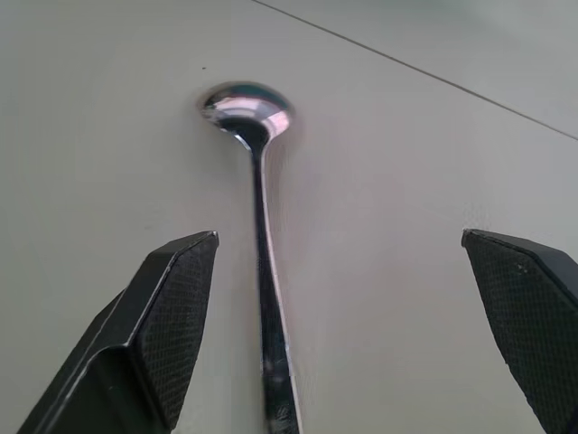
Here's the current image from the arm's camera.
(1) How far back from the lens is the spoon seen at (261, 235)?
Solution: Roughly 14.0 centimetres.
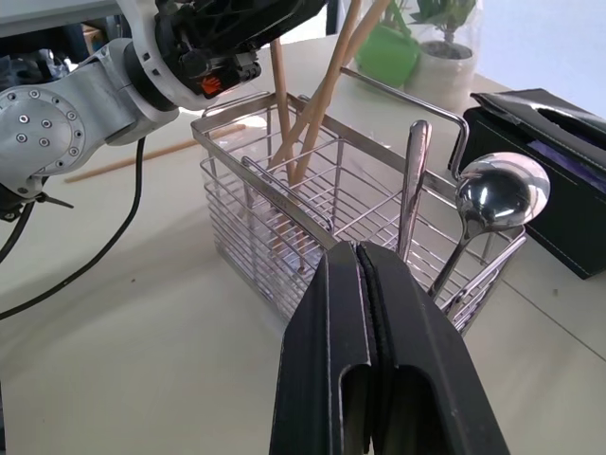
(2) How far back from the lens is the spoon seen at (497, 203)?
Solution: Roughly 20.8 centimetres.
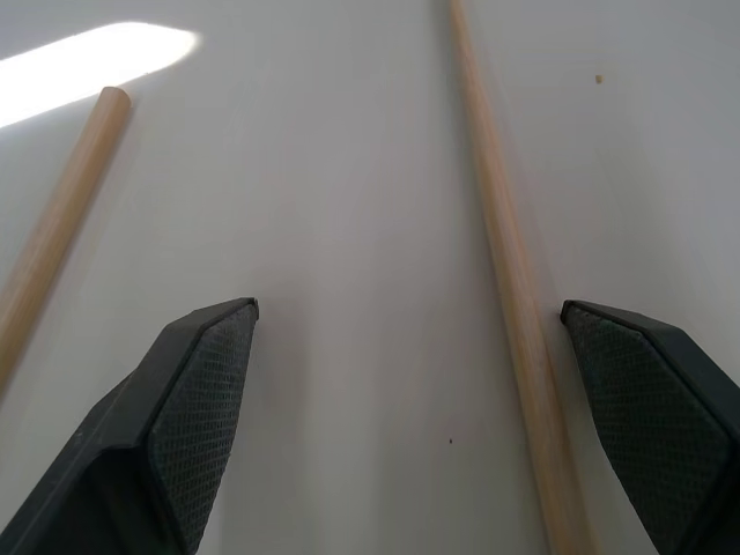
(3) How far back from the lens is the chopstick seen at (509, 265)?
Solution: Roughly 10.5 centimetres.
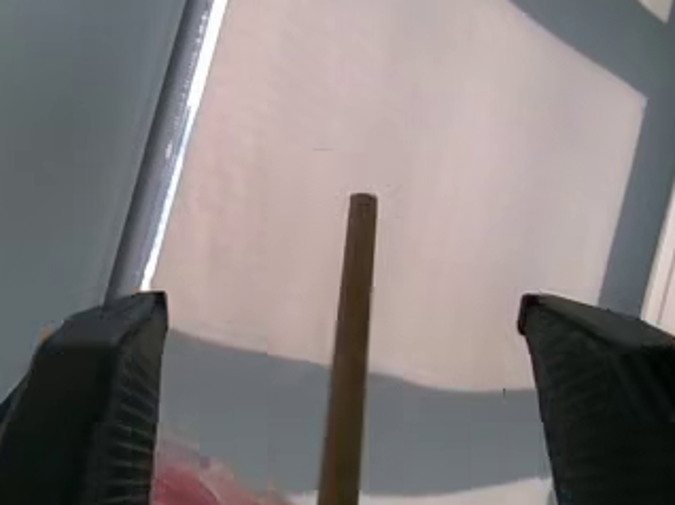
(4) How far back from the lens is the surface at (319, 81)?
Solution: Roughly 103.9 centimetres.
